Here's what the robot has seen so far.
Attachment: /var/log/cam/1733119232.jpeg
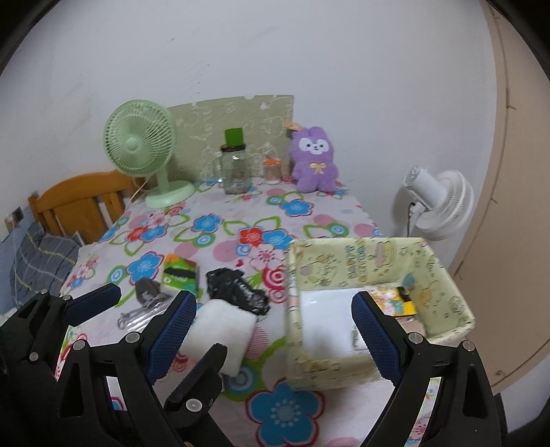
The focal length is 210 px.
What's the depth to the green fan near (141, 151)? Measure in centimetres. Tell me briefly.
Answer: Approximately 42 centimeters.
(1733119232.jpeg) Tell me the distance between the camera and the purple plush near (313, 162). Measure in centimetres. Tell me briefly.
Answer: The purple plush near (313, 162) sits about 57 centimeters away.
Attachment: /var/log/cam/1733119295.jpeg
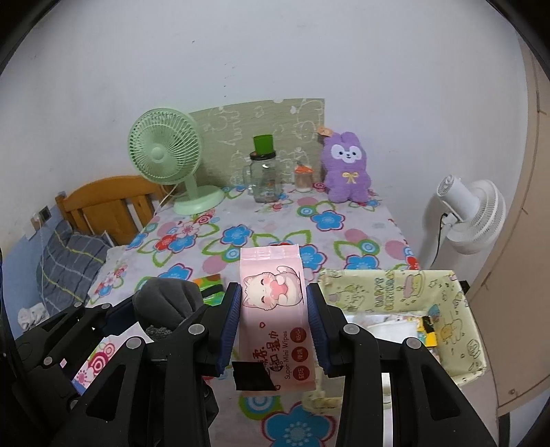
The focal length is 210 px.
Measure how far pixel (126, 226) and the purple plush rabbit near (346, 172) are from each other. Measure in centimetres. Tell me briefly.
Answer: Approximately 98 centimeters.
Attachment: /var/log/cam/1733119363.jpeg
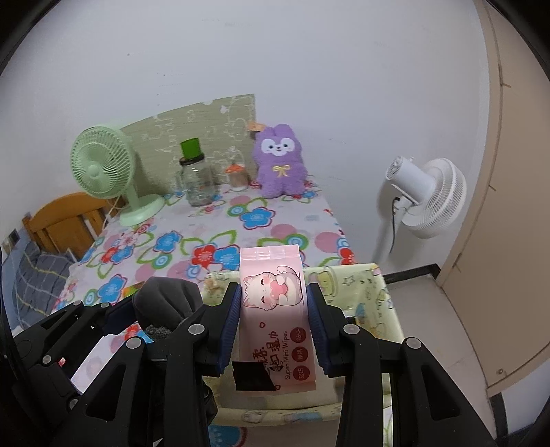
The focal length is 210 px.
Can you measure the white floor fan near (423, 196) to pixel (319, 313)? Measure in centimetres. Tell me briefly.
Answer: Best guess: 65 centimeters.
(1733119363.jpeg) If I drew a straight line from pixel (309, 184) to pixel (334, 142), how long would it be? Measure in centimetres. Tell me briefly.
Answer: Straight line: 18 centimeters.
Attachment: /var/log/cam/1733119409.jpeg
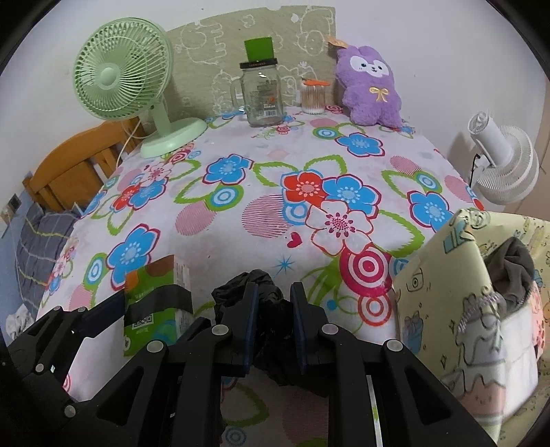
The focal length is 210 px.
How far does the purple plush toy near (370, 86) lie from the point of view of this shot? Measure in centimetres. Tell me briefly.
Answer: 31 centimeters from the camera.
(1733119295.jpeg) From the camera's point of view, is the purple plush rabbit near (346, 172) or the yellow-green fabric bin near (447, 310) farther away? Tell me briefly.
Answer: That's the purple plush rabbit.
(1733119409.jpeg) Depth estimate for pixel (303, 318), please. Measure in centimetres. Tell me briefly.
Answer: 9 centimeters.
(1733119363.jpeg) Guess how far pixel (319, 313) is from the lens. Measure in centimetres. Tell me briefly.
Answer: Roughly 9 centimeters from the viewpoint.
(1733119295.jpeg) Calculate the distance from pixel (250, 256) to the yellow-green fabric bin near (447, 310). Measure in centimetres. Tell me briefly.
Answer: About 27 centimeters apart.
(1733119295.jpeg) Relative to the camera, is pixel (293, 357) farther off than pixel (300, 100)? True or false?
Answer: false
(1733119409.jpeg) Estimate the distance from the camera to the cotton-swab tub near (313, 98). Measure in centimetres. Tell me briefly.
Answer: 39 centimeters from the camera.
